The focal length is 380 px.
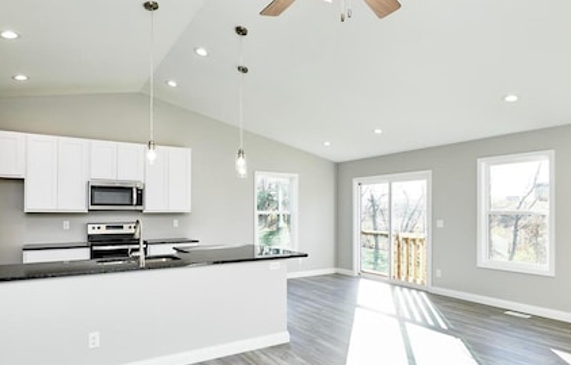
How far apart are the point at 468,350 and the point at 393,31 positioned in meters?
2.99

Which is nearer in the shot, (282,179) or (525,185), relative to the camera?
(525,185)

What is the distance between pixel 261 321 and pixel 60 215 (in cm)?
331

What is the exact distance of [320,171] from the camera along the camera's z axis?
25.6ft

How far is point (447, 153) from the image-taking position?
596cm

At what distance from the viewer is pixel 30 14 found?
3.07m

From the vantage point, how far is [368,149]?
680cm

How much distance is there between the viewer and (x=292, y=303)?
17.2 ft

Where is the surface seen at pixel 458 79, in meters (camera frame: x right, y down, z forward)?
(1.77, -1.04, 3.97)

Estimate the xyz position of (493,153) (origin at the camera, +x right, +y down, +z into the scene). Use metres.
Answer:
(2.91, -0.39, 5.35)

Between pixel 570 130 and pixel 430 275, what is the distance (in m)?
2.78

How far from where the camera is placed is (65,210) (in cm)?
495

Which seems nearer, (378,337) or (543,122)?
(378,337)

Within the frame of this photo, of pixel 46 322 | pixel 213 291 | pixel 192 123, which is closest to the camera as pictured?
pixel 46 322

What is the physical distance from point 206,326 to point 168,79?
3409 mm

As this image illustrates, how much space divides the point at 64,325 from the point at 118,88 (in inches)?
147

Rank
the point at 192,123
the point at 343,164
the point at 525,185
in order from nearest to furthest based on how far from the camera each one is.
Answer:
the point at 525,185
the point at 192,123
the point at 343,164

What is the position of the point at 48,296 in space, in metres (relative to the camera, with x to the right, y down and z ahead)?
(-1.72, 0.83, 2.72)

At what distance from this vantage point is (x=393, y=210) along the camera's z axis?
22.6 ft

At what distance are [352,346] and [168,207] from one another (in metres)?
3.38

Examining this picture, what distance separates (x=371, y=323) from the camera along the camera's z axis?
4278mm

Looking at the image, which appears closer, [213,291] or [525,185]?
[213,291]

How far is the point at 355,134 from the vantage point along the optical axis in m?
6.12
